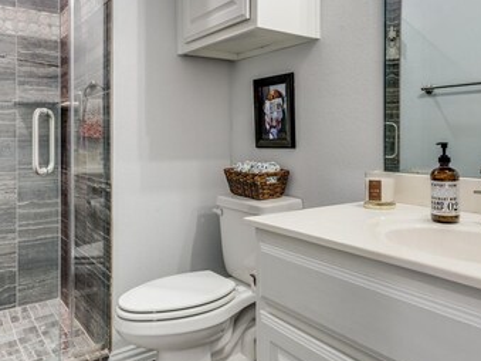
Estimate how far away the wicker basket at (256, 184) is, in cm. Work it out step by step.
Opposite edges: (225, 178), (288, 180)
Physical size ≈ 27.4 cm
Size in the image = √((288 − 225)² + (180 − 178)²) = 63 px
Focal length ≈ 430 px
Distance from the camera = focal length × physical size / size in the image = 430 × 27.4 / 63 = 187.0 cm
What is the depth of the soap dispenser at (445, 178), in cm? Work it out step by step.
Opposite edges: (444, 141), (445, 223)
Physical size ≈ 21.5 cm
Size in the image = √((445 − 444)² + (223 − 141)²) = 82 px
Distance from the camera = focal length × physical size / size in the image = 430 × 21.5 / 82 = 112.7 cm
